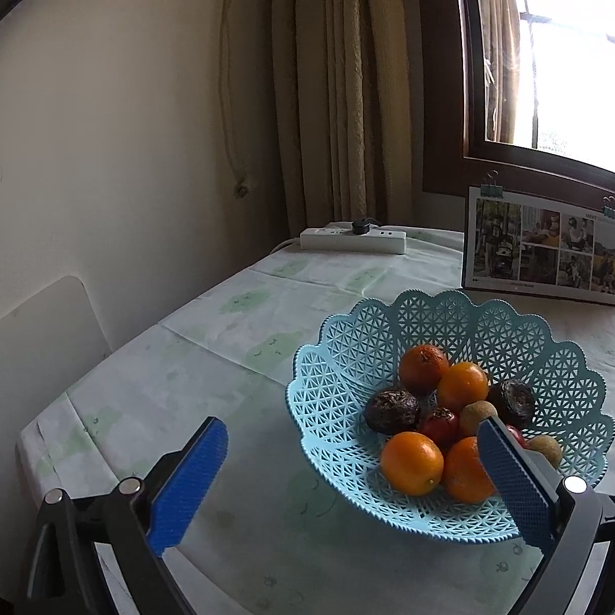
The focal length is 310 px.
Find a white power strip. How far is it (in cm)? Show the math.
Position in the image: (388, 241)
Edge pixels: (299, 236), (405, 241)
Size in the image = sqrt((405 - 299)^2 + (241 - 236)^2) = 106 px
Real size ≈ 18.8 cm
Distance = focal length * real size / size in the image = 310 * 18.8 / 106 = 55.0 cm
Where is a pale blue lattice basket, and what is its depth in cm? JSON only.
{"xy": [359, 349], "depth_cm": 25.2}
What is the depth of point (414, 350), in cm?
23.7
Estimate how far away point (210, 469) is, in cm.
9.3
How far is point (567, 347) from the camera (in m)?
0.205
